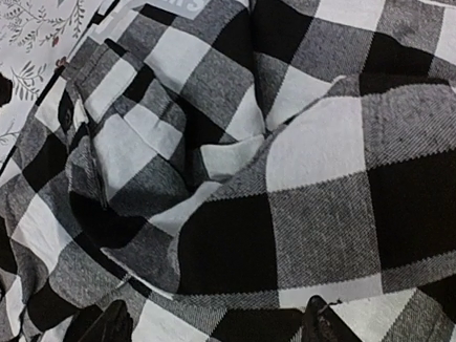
to reach the cloth @ (325, 133) do the jaws go right? yes
For the gripper to line up with the cloth @ (325, 133), what vertical move in the gripper frame is needed? Measure in cm. 3.1 up
How much distance separates the camera from the cloth @ (325, 133)? Measure in cm. 13.1
